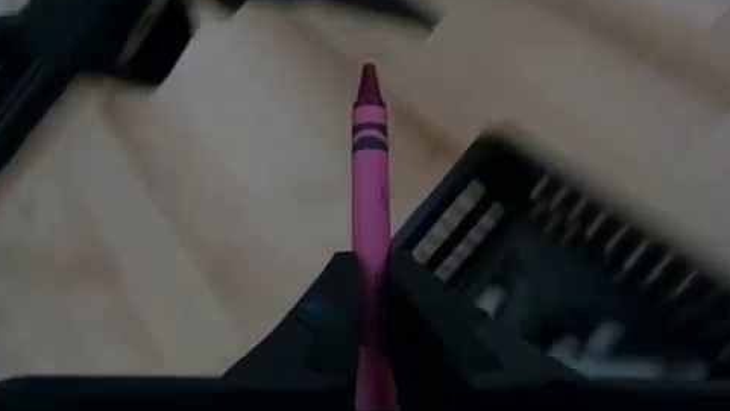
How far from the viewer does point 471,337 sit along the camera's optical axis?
6.8 centimetres

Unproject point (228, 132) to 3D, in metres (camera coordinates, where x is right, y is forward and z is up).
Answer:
(-0.079, 0.278, 0.042)

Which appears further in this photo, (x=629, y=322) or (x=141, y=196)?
(x=141, y=196)

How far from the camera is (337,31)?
26.3 centimetres

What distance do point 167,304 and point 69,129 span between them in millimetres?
167

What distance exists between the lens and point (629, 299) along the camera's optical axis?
0.596 feet

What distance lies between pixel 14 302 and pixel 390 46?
11.81 inches

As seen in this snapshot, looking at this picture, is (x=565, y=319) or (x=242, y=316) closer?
(x=565, y=319)

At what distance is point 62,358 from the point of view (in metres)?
0.289

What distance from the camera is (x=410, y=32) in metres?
0.245

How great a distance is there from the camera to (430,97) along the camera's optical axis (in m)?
0.233

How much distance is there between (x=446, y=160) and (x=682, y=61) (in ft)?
0.316

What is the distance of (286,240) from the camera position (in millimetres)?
247

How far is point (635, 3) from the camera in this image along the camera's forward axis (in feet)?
0.676

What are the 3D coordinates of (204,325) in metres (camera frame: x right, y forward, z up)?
(-0.084, 0.255, -0.062)

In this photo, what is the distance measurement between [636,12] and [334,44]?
0.139 metres

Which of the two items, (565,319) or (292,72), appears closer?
(565,319)

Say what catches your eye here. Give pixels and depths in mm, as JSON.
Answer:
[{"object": "pink crayon", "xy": [368, 166], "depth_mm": 102}]
